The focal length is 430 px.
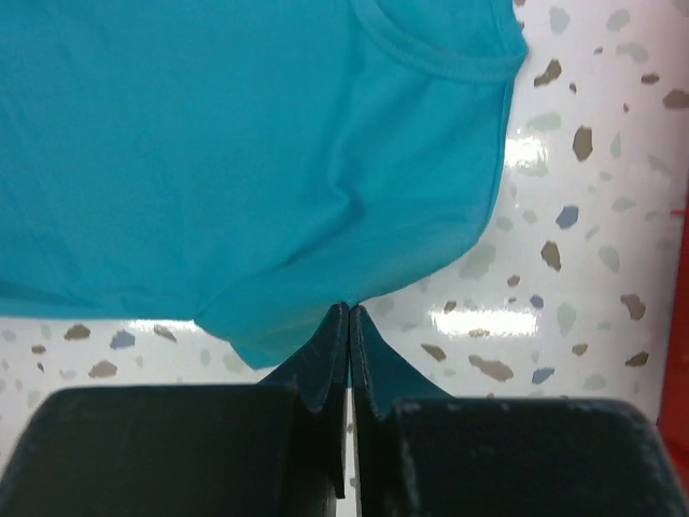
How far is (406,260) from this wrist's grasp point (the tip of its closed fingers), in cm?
12.3

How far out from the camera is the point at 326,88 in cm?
25.8

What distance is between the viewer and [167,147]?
26.8 centimetres

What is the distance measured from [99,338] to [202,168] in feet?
0.45

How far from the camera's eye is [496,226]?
26.8 cm

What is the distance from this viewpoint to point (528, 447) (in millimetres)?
31

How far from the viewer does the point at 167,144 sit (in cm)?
26.8

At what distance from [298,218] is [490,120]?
0.13 meters

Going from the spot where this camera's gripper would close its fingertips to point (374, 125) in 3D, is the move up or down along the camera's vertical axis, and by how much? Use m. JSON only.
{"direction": "up", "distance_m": 0.102}

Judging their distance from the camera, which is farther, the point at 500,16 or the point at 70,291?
the point at 70,291

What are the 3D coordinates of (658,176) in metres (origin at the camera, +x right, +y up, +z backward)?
(0.189, 0.055, -0.259)

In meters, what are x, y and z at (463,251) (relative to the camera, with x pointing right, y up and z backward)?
(0.070, 0.009, -0.267)

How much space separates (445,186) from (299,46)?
12.3 centimetres

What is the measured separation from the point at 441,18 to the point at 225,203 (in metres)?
0.17

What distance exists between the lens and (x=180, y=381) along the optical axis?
28.8 centimetres

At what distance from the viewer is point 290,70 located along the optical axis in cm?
25.8

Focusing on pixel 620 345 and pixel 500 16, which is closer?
pixel 500 16

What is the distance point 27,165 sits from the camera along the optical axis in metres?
0.27

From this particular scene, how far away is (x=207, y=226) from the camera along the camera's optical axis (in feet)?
0.89

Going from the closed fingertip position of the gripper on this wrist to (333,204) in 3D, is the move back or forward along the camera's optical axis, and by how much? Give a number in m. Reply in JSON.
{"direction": "forward", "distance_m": 0.115}

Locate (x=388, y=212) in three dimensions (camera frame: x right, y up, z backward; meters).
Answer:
(0.022, 0.033, -0.265)

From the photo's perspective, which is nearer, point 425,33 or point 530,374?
point 425,33

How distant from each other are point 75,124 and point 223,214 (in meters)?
0.11

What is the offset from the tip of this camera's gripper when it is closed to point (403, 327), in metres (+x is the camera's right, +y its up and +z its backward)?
(0.034, -0.023, -0.129)
